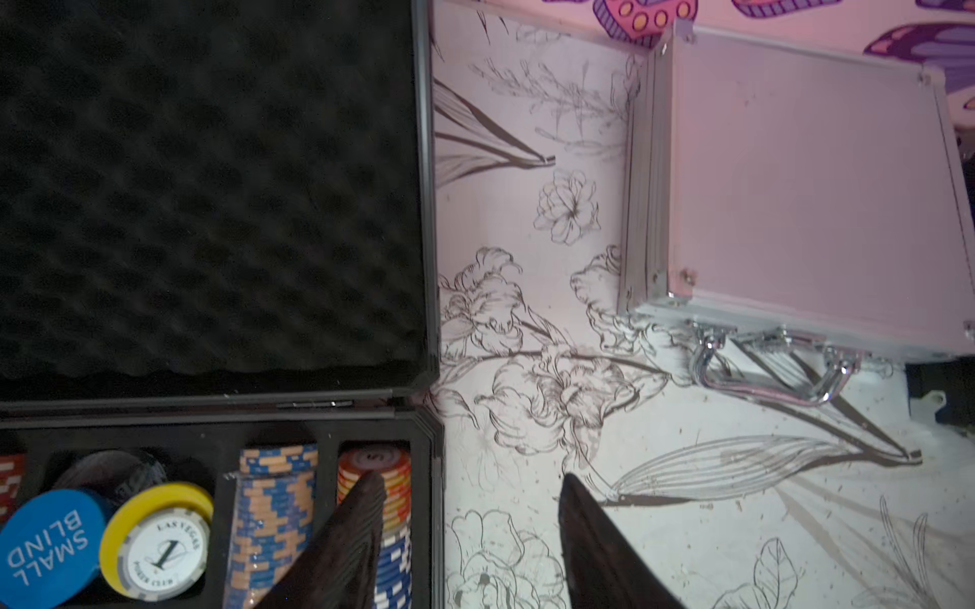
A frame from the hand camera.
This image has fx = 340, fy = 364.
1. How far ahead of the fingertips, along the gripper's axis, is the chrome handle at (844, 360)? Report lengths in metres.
0.134
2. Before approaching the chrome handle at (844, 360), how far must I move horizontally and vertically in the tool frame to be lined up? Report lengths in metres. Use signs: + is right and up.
0.263, -0.057
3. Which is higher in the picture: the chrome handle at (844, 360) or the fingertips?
the chrome handle at (844, 360)
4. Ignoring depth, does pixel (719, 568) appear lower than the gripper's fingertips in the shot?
yes
